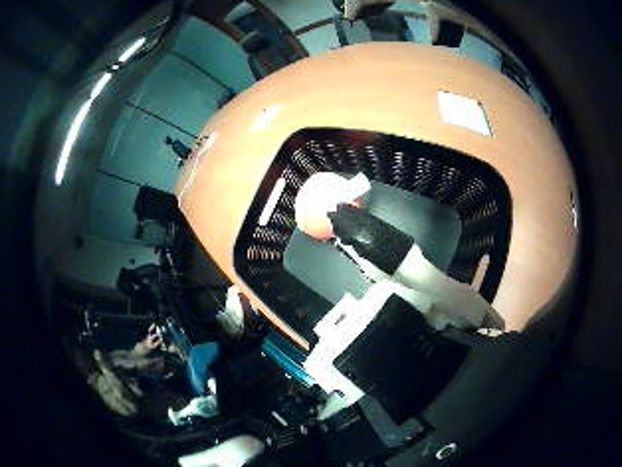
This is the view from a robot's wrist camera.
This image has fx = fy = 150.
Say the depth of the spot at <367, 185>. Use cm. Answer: 20.8
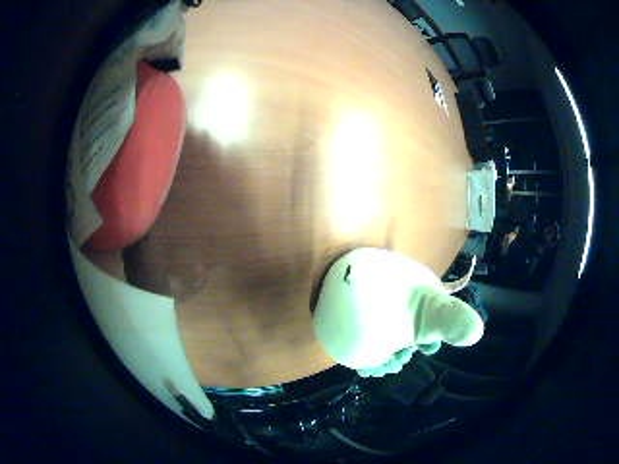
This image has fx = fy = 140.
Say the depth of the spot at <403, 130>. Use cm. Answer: 20.9
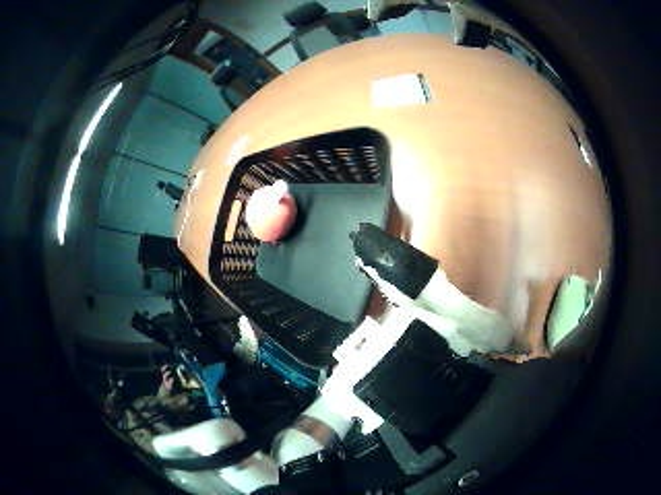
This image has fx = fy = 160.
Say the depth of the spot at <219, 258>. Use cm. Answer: 33.8
